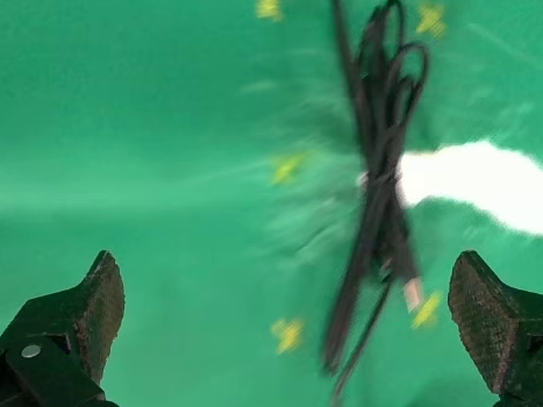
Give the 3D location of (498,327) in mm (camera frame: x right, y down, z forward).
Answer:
(52, 29, 117)

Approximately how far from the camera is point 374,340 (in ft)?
0.737

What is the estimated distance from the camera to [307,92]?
216 millimetres

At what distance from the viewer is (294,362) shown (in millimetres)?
222

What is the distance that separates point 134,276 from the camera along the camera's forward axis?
8.44 inches

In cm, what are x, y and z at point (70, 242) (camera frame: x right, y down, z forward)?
(-8.6, 1.7, 21.1)

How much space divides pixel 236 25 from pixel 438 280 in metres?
0.139

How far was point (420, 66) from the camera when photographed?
0.218 m

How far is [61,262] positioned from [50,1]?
0.351ft

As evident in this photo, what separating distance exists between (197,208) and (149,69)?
61 mm

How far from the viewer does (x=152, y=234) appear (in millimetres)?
214

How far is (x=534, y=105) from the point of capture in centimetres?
22.3

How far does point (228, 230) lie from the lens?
21.6cm

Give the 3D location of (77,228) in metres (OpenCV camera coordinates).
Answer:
(-0.082, 0.011, 0.211)

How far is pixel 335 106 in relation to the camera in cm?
21.7

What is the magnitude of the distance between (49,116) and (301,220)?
0.114 meters

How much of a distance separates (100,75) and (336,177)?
10.7 centimetres

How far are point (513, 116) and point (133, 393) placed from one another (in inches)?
8.05
